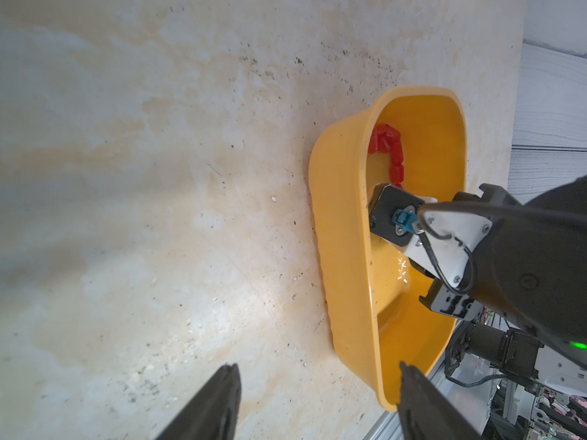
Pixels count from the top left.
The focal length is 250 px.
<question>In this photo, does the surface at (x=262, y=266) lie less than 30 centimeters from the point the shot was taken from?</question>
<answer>yes</answer>
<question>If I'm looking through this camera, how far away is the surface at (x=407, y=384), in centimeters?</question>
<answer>Maybe 7.9 centimeters.</answer>
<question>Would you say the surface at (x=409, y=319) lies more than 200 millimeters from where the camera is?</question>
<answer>yes</answer>
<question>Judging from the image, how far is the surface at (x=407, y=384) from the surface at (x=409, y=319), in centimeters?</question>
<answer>Estimated: 24.0 centimeters.</answer>
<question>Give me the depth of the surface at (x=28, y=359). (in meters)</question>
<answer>Looks like 0.112 meters.</answer>
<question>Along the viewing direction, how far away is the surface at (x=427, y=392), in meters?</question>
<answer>The surface at (x=427, y=392) sits about 0.070 meters away.</answer>
